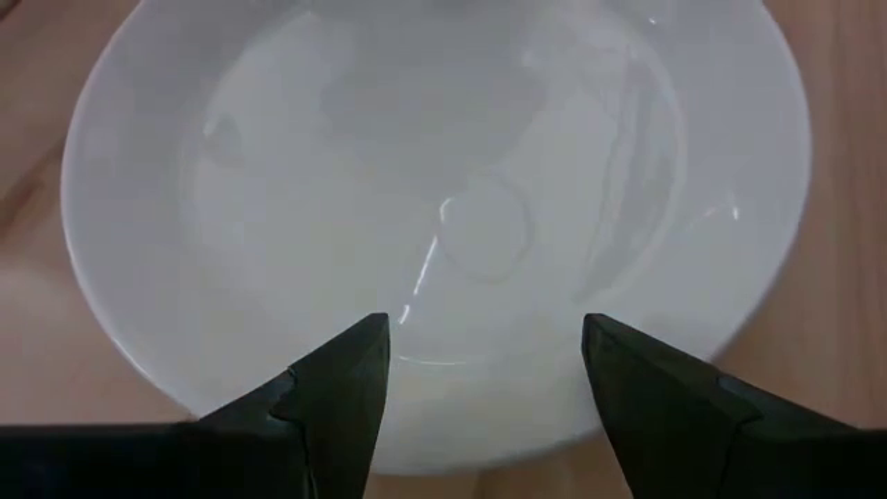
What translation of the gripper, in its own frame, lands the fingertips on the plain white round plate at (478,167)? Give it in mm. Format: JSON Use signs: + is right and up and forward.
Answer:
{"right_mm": 0, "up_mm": 32, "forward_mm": 52}
